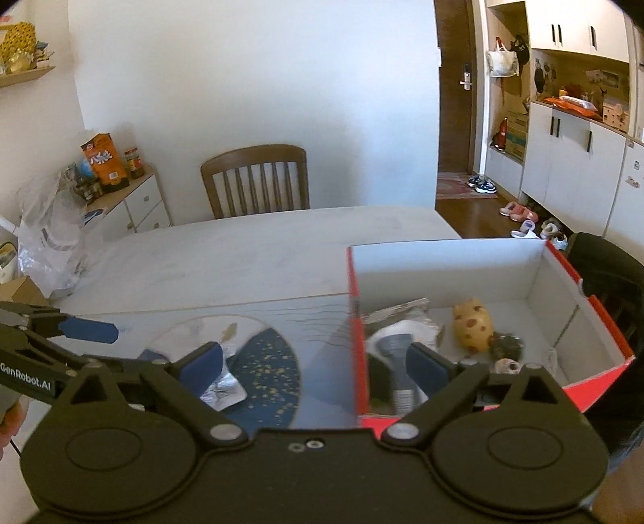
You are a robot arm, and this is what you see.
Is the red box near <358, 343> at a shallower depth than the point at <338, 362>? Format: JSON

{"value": true}

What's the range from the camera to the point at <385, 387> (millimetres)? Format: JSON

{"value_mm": 222}

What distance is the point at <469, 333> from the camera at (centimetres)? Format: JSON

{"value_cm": 29.1}

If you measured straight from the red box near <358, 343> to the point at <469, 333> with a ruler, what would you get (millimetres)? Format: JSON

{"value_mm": 143}

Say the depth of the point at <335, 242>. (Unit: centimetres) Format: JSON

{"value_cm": 55.1}

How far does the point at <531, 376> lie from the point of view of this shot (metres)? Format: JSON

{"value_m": 0.071}

